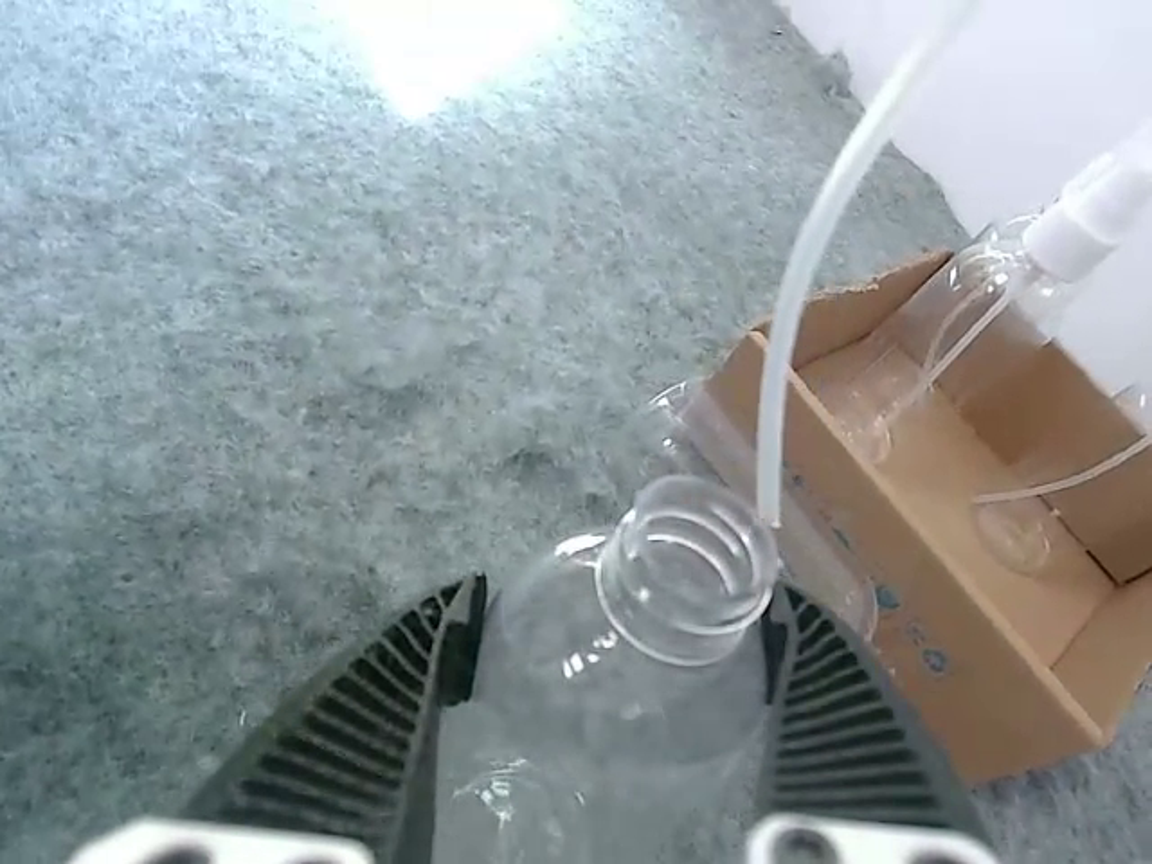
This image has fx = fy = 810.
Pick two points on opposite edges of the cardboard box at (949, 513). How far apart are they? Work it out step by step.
Real size ≈ 16.4 cm
Opposite edges: (814, 301), (1097, 745)
Size in pixels = √((1097 - 814)² + (745 - 301)²) = 527 px
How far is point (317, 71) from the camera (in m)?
0.337
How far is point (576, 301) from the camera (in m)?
0.321
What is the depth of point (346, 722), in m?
0.091
